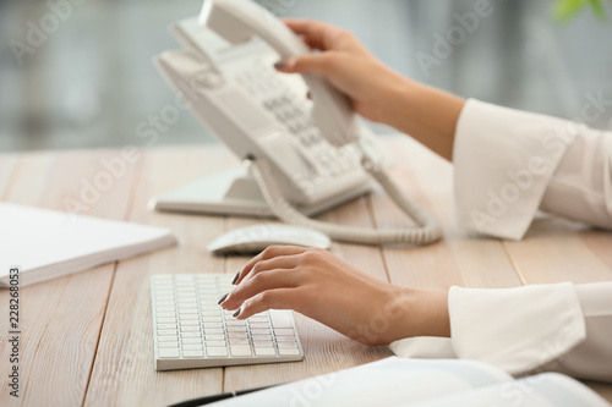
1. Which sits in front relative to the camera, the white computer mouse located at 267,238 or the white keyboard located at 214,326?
white keyboard
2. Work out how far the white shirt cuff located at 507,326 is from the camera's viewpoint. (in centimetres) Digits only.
100.6
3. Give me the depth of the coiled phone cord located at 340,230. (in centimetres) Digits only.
134.0
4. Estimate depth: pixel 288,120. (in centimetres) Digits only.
146.3
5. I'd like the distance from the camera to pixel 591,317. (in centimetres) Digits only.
99.5
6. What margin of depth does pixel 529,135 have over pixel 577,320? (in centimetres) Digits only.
35.6
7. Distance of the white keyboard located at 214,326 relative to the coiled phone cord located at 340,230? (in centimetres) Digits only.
29.2
